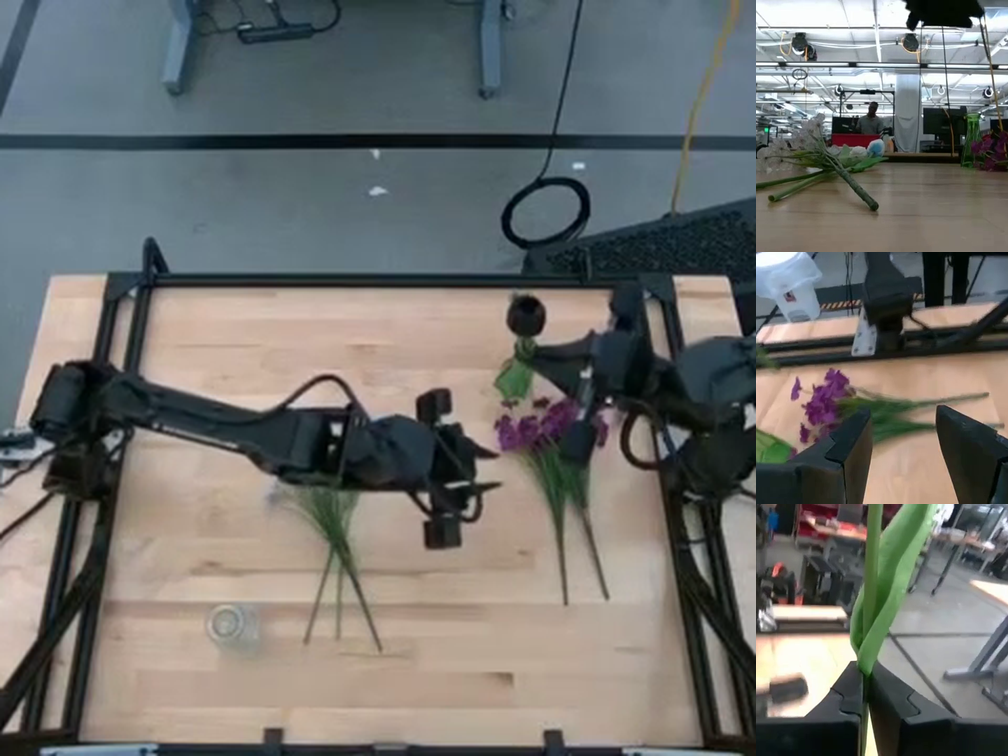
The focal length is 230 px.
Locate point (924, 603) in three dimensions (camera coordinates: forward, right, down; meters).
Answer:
(3.777, 0.666, -0.430)

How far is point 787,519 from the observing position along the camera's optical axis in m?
3.99

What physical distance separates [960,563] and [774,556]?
16.105ft

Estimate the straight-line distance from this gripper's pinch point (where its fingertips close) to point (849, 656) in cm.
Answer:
63.7

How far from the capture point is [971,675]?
8.104ft

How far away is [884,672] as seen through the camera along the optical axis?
0.09m

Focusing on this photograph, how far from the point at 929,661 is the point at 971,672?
42.2 centimetres

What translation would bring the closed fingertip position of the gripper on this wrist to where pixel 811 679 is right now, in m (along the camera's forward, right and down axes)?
(0.486, -0.187, 0.118)

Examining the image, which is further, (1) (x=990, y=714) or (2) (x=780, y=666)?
(1) (x=990, y=714)

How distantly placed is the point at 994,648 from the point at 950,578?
3387 millimetres

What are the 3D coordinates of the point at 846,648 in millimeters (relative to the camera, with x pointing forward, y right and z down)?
(763, -122, 63)

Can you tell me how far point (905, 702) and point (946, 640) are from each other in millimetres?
2980

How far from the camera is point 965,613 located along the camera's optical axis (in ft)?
12.94

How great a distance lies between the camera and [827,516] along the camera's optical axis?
398.9cm

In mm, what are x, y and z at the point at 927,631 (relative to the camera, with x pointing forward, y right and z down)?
(2968, 549, 23)

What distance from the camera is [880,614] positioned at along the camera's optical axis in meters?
0.09

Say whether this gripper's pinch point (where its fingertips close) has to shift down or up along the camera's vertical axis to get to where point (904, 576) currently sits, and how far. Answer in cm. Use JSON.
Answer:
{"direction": "up", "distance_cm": 4.0}

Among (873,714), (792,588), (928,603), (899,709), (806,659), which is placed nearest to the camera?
(899,709)

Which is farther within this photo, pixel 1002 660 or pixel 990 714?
pixel 1002 660

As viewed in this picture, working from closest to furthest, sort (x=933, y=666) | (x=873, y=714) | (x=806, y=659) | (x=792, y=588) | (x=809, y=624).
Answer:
(x=873, y=714) → (x=806, y=659) → (x=809, y=624) → (x=792, y=588) → (x=933, y=666)

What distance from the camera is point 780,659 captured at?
2.020ft

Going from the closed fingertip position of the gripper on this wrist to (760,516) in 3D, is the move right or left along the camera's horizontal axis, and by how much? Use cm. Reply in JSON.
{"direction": "left", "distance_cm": 23.3}

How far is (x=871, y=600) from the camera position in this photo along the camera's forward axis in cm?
9.1

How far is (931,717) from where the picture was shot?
0.06 metres

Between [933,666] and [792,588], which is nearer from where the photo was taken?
[792,588]

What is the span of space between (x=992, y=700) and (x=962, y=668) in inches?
16.61

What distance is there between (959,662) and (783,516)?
12.602ft
